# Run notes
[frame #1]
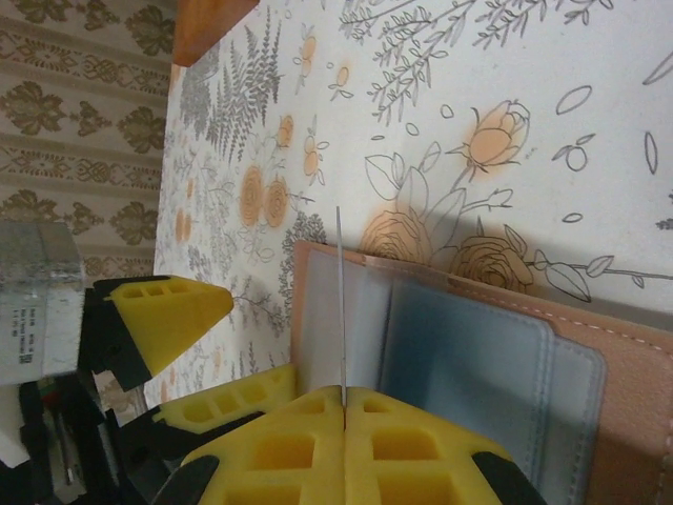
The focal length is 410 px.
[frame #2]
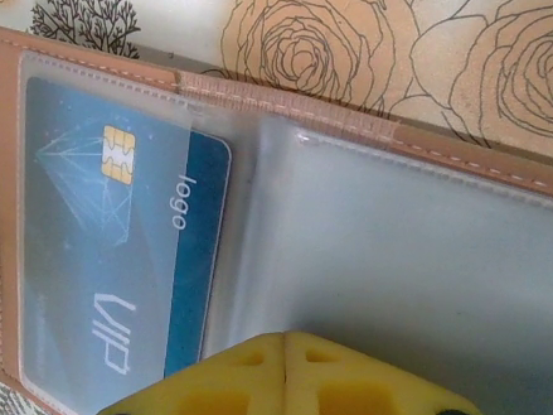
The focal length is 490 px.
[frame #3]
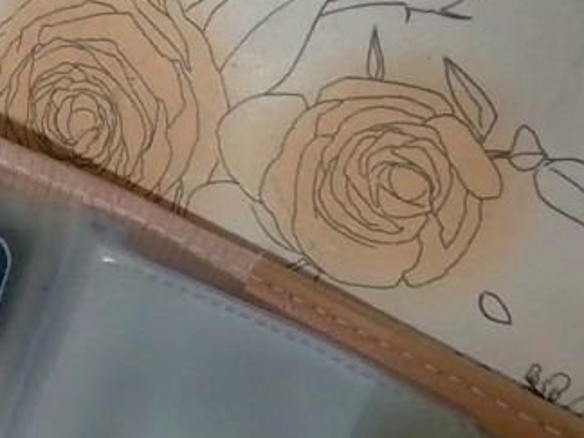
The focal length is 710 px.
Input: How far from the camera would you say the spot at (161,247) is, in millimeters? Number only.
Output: 97
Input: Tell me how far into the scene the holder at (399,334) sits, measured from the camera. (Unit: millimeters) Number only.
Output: 91
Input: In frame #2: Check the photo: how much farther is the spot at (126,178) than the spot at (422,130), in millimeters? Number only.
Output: 28
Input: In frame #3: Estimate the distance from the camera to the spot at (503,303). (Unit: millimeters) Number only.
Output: 88
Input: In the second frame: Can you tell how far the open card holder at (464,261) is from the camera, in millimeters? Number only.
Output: 79
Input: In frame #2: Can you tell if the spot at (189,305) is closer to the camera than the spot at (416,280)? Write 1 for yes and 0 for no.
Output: 0
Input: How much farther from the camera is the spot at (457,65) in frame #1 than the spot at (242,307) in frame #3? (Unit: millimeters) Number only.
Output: 30
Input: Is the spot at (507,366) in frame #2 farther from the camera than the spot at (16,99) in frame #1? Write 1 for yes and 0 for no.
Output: 0
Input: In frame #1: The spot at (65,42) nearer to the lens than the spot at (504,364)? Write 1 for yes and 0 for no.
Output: 0
